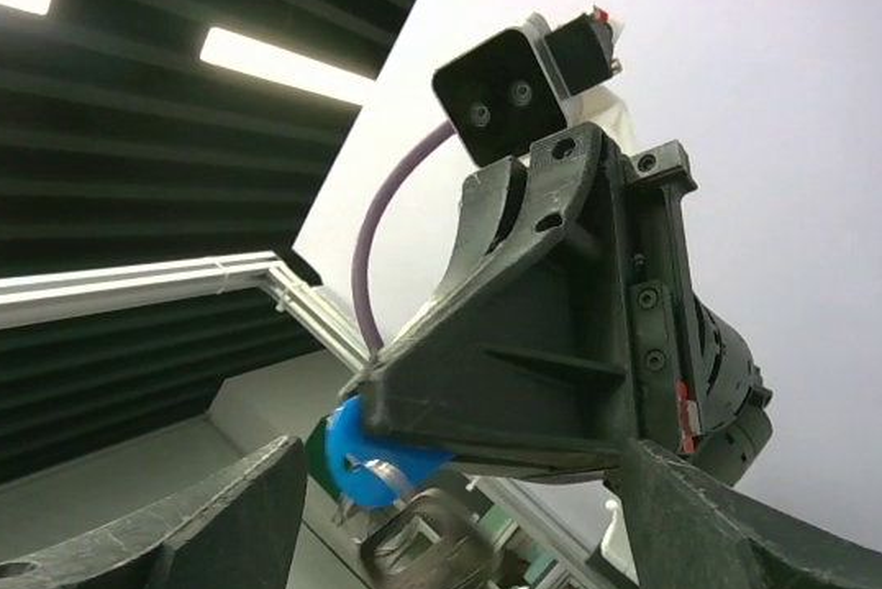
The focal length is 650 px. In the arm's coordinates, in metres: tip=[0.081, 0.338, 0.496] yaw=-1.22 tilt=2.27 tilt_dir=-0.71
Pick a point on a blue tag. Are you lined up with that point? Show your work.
Blue tag: at (353, 458)
Spot straight below the gripper: (464, 454)
Offset right in the image ≈ -0.018 m
Offset up in the image ≈ -0.025 m
Image right, in the arm's axes = (cos(yaw), sin(yaw)) = (cos(-1.22), sin(-1.22)) = (0.344, -0.939)
Image up, in the arm's axes = (-sin(yaw), cos(yaw)) = (0.939, 0.344)
Move = offset right × image right + offset up × image up = -0.018 × (0.344, -0.939) + (-0.025) × (0.939, 0.344) = (-0.030, 0.008) m
Goal = tip + move = (0.081, 0.338) + (-0.030, 0.008) = (0.051, 0.346) m
Distance to move = √((-0.030)² + 0.008²) = 0.031 m
Lined up (within 0.02 m)? 0.031 ≥ 0.02, so no
